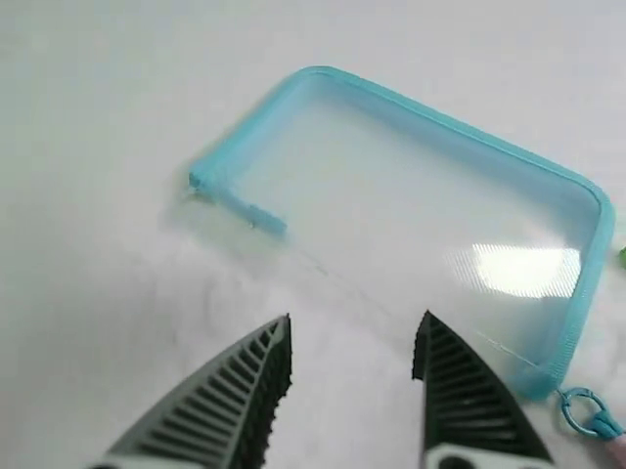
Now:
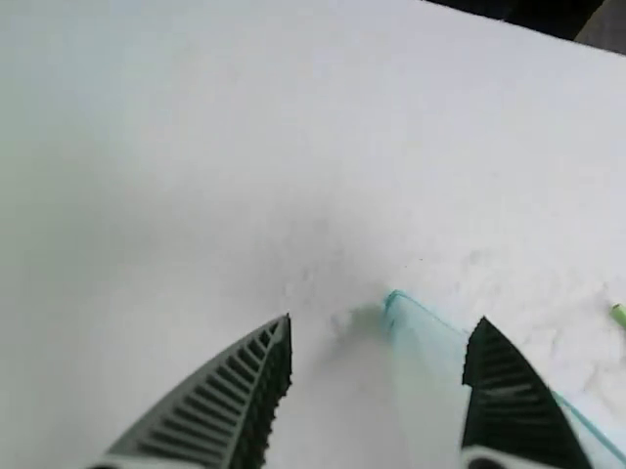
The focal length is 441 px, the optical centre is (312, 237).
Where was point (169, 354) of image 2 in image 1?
out of view
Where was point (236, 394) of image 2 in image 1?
on the gripper
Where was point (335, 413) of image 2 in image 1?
out of view
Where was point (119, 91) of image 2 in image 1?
out of view
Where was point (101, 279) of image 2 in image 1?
out of view
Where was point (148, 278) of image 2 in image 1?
out of view
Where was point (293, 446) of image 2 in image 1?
out of view
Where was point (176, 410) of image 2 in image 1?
on the gripper
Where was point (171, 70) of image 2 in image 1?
out of view
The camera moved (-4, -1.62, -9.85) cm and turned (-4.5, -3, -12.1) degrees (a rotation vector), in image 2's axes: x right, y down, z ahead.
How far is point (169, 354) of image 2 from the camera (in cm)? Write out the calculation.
In image 1: out of view, so can't triangulate
Depth ≈ 28.1 cm
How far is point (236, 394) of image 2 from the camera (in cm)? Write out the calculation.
In image 1: it moves with the camera, so can't triangulate
Depth ≈ 9.7 cm
